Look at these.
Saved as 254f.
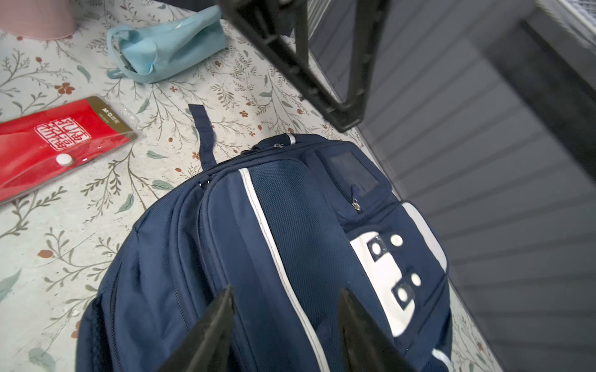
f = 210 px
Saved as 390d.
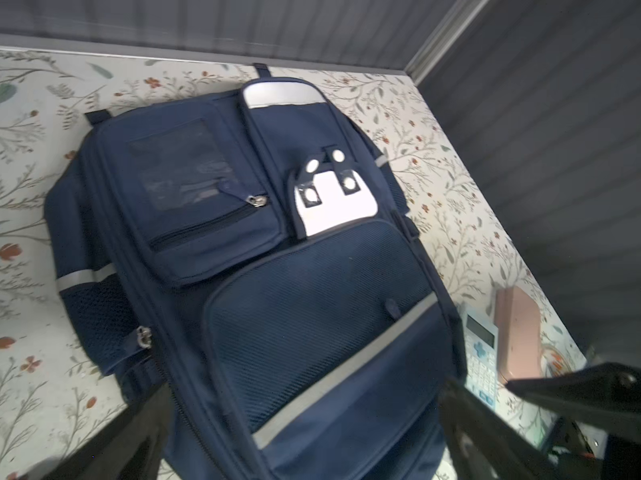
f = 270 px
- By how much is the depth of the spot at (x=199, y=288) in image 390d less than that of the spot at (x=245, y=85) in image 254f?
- 0.249 meters
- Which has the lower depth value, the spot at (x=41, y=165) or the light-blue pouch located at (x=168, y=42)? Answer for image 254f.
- the spot at (x=41, y=165)
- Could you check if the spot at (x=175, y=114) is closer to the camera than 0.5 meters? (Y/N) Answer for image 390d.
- Y
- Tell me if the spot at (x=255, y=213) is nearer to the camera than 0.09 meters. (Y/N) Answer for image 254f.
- N
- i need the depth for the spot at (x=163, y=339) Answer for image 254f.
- 0.146 meters
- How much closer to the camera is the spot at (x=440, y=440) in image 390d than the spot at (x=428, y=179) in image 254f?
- 0.293 meters
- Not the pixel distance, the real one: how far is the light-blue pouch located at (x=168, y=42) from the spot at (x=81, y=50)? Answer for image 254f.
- 0.133 meters
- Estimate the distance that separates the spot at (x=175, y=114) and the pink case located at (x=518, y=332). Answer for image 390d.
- 0.565 meters
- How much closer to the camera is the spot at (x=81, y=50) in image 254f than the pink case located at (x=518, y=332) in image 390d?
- 0.148 meters
